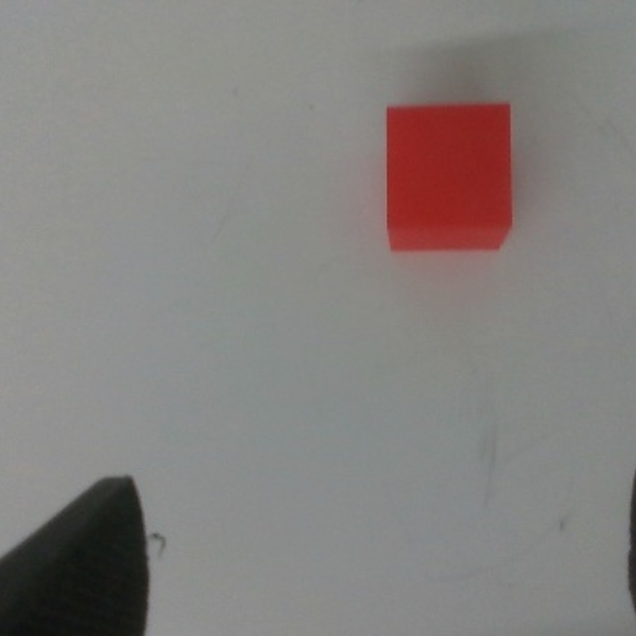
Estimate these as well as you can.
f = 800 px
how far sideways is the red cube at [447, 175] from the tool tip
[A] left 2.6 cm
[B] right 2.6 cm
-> [B]
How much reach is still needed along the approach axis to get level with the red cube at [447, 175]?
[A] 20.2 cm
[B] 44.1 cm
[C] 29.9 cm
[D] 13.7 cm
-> [A]
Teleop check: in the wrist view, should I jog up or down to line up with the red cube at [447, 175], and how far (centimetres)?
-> Up 1.4 cm
